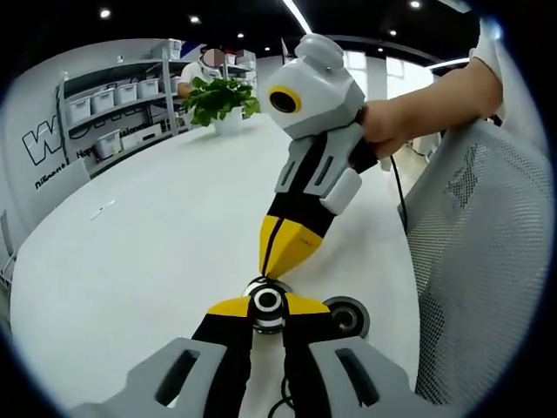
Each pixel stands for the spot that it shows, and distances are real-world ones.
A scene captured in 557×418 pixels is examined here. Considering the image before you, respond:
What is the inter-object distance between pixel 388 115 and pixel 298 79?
9.5 cm

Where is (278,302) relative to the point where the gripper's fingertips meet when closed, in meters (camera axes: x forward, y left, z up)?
(0.006, 0.001, -0.005)

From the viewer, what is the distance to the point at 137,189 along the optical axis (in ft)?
1.22

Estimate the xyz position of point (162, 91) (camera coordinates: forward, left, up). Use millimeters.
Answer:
(1740, 1525, 1664)

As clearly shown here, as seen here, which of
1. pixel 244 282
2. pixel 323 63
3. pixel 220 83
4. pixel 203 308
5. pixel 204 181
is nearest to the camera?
pixel 323 63

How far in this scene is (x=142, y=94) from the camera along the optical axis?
4.616 feet

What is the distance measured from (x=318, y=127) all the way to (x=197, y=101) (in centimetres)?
73.9

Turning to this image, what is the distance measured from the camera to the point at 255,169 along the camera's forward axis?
0.38 meters

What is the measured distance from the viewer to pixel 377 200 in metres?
0.26

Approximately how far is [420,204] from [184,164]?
1.823ft

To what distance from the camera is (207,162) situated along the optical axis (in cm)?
46.0

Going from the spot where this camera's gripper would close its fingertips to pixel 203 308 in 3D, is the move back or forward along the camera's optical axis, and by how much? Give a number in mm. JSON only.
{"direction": "forward", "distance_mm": 21}

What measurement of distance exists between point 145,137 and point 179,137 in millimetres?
1454

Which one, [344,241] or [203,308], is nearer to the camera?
[203,308]

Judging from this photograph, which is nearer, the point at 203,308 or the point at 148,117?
the point at 203,308

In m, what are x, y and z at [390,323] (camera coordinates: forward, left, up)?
(0.109, -0.094, -0.090)

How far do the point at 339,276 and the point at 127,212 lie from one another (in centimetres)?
38.0

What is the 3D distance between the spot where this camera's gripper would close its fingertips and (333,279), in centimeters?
6.4

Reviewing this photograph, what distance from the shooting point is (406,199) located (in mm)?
234

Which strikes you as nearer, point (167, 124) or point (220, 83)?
point (220, 83)

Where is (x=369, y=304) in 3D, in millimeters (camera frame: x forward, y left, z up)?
(129, -81, -77)

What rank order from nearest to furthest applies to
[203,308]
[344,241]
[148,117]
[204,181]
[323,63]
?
[323,63] → [203,308] → [344,241] → [204,181] → [148,117]

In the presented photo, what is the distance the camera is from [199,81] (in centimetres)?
62.3

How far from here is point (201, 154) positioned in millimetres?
537

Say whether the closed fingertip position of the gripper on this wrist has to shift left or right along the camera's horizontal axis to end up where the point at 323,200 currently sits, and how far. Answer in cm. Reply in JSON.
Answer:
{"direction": "right", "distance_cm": 2.8}

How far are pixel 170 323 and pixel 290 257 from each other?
0.12 metres

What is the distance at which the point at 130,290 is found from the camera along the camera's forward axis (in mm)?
144
